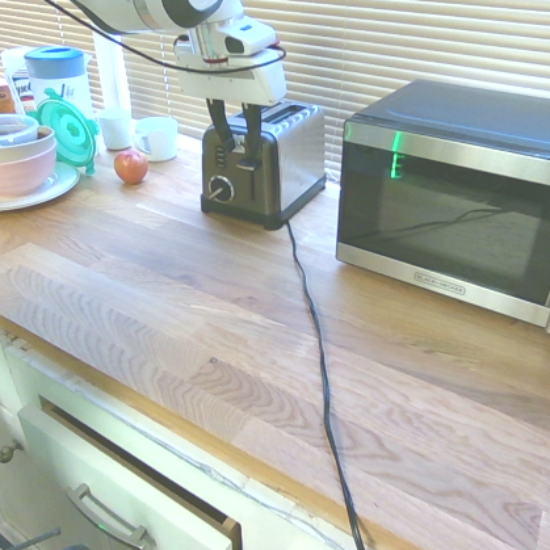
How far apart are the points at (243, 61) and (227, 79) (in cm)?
5.8
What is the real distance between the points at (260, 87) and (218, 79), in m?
0.082
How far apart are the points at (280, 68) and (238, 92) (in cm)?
8.0
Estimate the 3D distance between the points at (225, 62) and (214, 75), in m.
0.042
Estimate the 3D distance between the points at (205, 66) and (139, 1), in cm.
17.7
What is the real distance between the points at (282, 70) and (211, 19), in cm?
12.0
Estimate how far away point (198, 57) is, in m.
0.798
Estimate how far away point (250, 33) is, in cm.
71.9
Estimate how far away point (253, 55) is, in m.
0.724
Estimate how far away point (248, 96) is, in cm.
78.2
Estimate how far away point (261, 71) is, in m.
0.733
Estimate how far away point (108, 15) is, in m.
0.676
